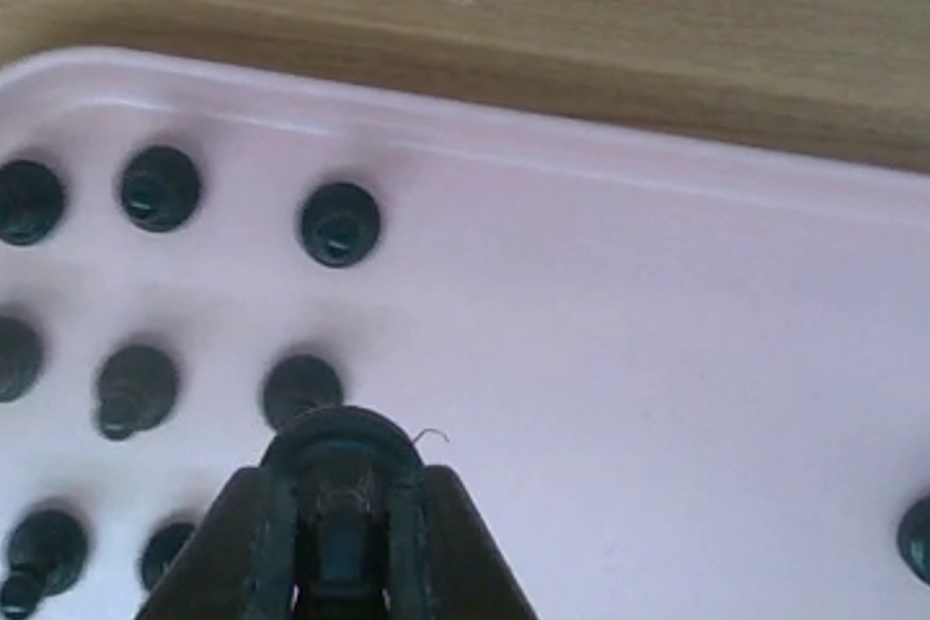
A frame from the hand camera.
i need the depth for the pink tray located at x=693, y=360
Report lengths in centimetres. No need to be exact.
About 19 cm.

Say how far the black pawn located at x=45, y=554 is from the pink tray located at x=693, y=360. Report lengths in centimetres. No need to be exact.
About 12 cm.

